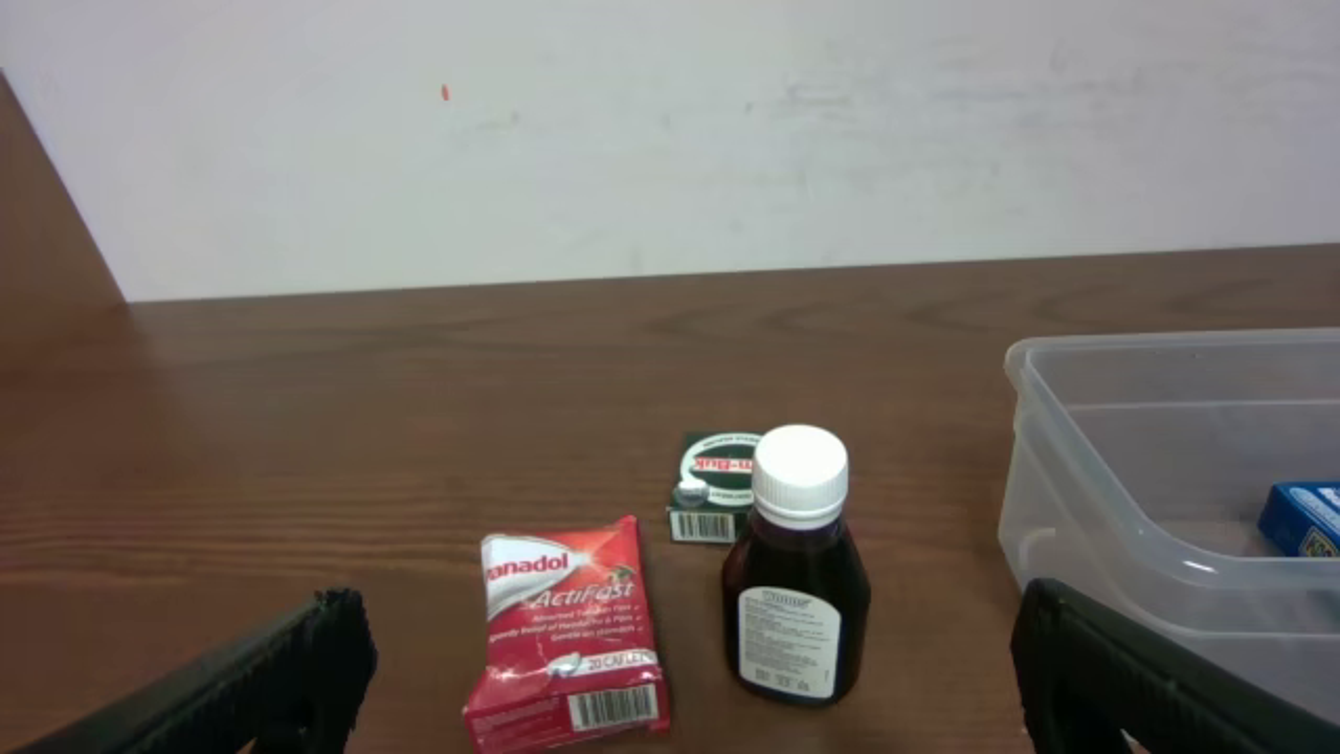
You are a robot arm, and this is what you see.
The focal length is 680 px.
If I exchange the positions of the white cap at pixel x=798, y=453 and the red Panadol pack at pixel x=570, y=688, which way does the red Panadol pack at pixel x=570, y=688 travel in this photo, right or left?
=> right
Which side of the red Panadol pack at pixel x=570, y=688, left or right, should a spoon go if it must sit between the red Panadol pack at pixel x=570, y=688 and the white cap at pixel x=798, y=453 in the picture?
=> right
